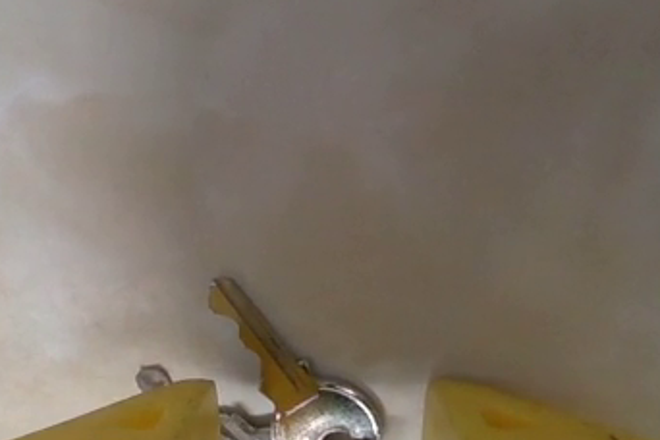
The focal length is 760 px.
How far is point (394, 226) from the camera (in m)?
0.085
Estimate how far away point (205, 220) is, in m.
0.093
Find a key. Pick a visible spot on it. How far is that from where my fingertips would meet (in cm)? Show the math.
Where the fingertips would meet: pixel (324, 416), depth: about 9.3 cm
Key: pixel (290, 386), depth: about 9.5 cm
Forward = object depth - fingertip depth = 9.5 - 9.3 = 0.2 cm
Right of the fingertips: about -0.4 cm
Down from the fingertips: about -0.3 cm
Distance = sqrt(forward^2 + right^2 + down^2) = sqrt(0.2^2 + (-0.4)^2 + (-0.3)^2) = 0.5 cm
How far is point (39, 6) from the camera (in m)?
0.089
